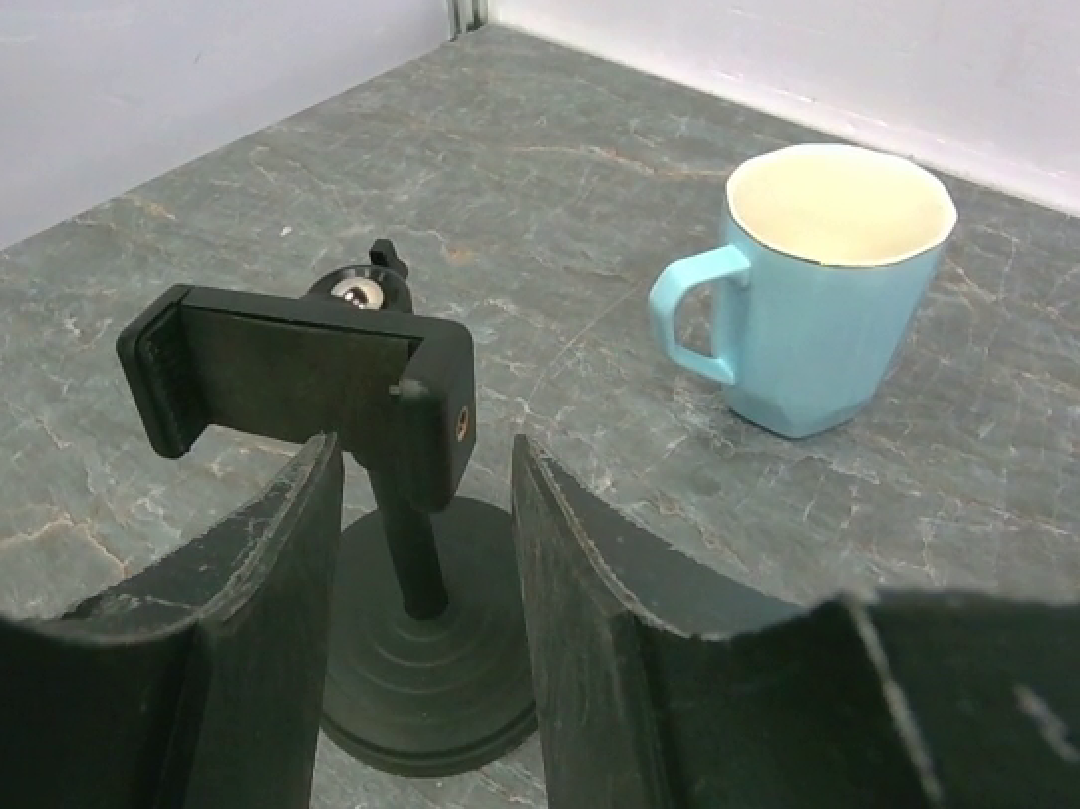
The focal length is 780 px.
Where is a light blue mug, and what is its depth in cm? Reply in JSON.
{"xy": [821, 268], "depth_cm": 27.7}
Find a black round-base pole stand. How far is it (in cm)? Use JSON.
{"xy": [427, 696], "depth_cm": 27.8}
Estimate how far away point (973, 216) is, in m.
0.455
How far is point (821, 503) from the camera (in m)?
0.331
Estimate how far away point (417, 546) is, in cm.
26.7
